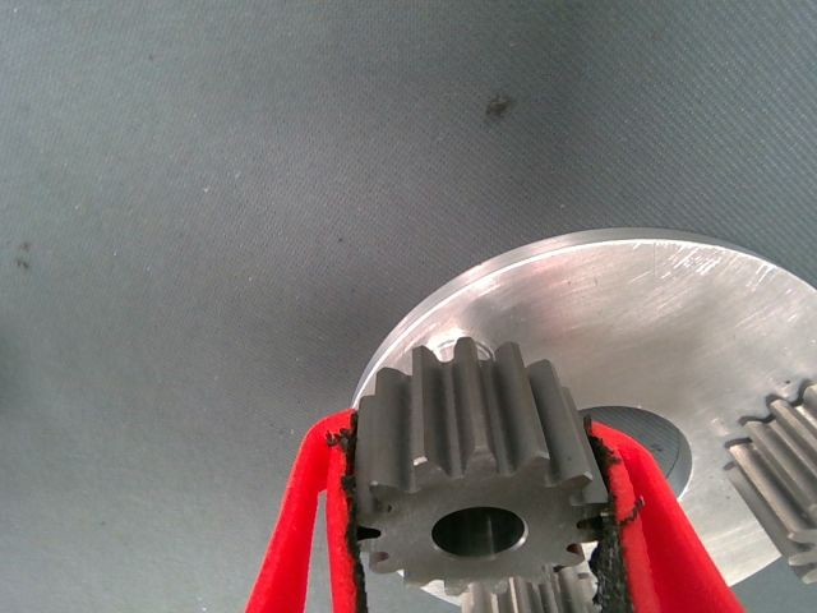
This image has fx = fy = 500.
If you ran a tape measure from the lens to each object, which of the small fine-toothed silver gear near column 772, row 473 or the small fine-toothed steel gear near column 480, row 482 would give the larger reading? the small fine-toothed silver gear
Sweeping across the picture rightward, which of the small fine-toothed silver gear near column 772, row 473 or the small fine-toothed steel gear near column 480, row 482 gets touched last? the small fine-toothed silver gear
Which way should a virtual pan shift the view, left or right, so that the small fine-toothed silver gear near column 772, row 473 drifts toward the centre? right
